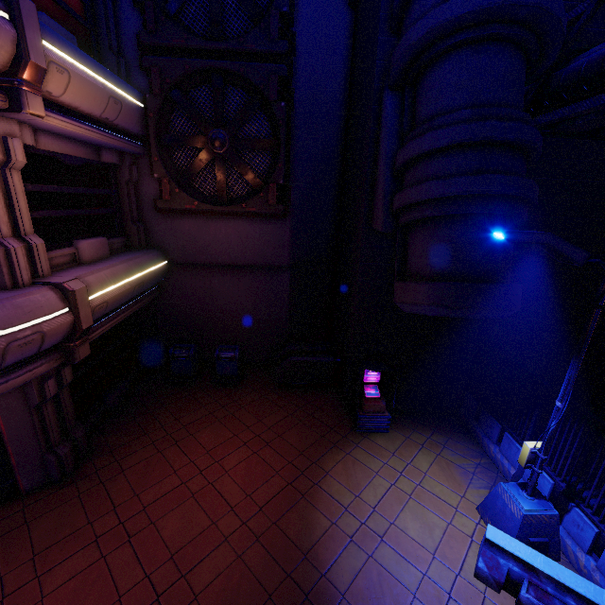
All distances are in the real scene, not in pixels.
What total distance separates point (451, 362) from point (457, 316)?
13.4 feet

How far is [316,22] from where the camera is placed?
9422 mm

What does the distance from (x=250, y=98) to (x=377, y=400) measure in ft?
31.2

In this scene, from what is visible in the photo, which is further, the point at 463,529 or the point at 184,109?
the point at 184,109

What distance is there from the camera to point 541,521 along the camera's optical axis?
18.8 feet

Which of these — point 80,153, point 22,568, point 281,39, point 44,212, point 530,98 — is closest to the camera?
point 22,568

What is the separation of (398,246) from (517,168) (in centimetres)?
267

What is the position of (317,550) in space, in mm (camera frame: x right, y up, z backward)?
(285, -4819, -5875)

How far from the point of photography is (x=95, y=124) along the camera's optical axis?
7.37 meters

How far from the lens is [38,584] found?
17.0 ft

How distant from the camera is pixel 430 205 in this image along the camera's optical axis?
6.19 m

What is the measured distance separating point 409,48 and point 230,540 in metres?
10.6

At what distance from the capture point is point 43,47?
5.26 metres

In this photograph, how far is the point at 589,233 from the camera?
28.7 feet

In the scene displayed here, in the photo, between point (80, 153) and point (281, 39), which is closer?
point (80, 153)

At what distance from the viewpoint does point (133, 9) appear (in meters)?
8.64

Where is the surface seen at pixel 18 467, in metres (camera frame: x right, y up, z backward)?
(-6.06, -3.52, -6.46)

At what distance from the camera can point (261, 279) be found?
36.8 ft

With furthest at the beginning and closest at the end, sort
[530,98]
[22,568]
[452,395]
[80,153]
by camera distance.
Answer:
[452,395]
[80,153]
[530,98]
[22,568]

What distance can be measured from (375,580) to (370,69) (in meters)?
11.6

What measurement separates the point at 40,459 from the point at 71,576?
2604 mm

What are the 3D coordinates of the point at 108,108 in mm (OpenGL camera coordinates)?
(-4686, 4686, -7297)

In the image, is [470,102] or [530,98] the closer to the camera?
[470,102]
